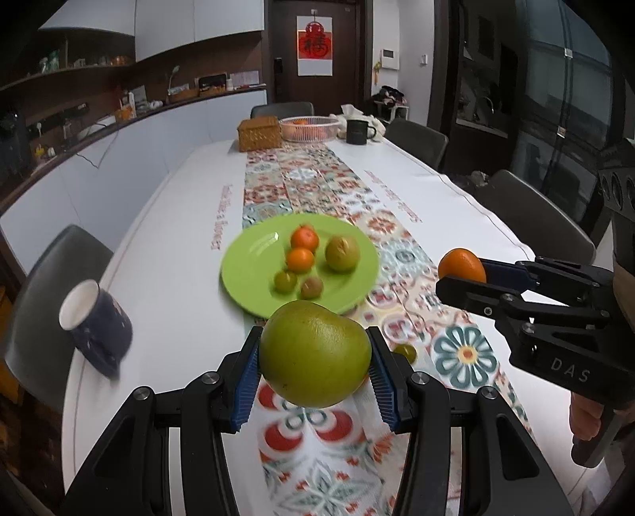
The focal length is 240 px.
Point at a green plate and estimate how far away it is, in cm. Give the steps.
Pixel: (254, 257)
Edges: (221, 270), (378, 259)
Size in pixels = sqrt((378 - 221)**2 + (270 - 259)**2) = 157 px
Physical size ~ 21.5 cm
Distance from the camera = focal length * physical size / size in pixels = 240 * 21.5 / 157 = 32.9 cm
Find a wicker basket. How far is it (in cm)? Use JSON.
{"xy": [256, 133], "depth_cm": 75.8}
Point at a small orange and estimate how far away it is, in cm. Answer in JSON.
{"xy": [459, 262], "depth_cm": 13.1}
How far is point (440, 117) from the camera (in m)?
1.469
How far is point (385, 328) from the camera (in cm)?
27.3
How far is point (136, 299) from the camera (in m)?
0.303
